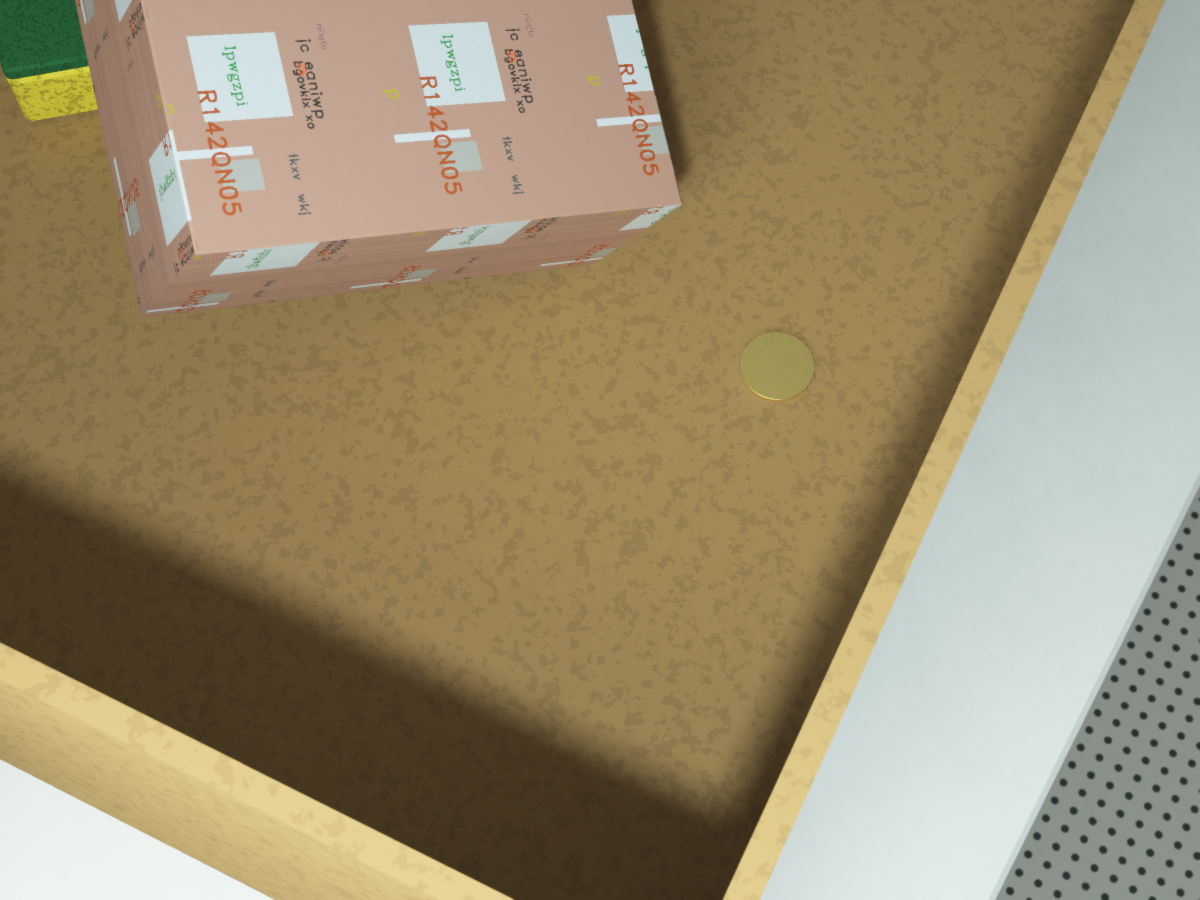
[request] As seen in the photo, which lies farther from the camera: the coin at (776, 366) or the spot at pixel (1090, 825)?
[reply] spot at pixel (1090, 825)
[request] depth from camera for the spot at pixel (670, 869)
Answer in centimetres. Just the number.
[reply] 56.9
[request] Looking at this photo, what's the depth of the spot at pixel (509, 321), in centimetres? Just the number.
[reply] 63.9
[request] Along the viewing direction, how far away is the spot at pixel (1180, 511), in centimetres? Just the number.
[reply] 61.9
[request] What depth does the camera see the spot at pixel (354, 398) at, in centimetres? Just the number.
[reply] 62.7
